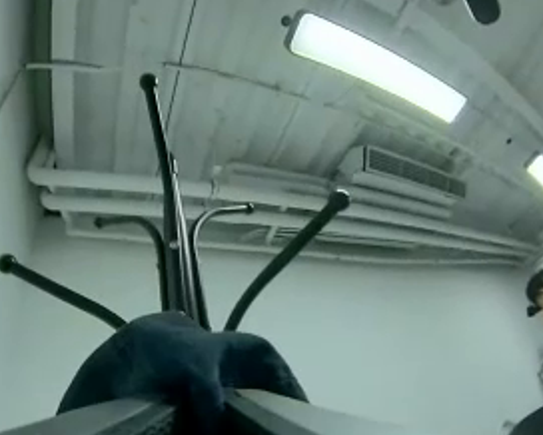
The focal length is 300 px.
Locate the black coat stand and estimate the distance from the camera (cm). <172, 216>, 36.5 cm
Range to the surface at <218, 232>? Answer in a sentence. It's roughly 198.0 cm from the lens.
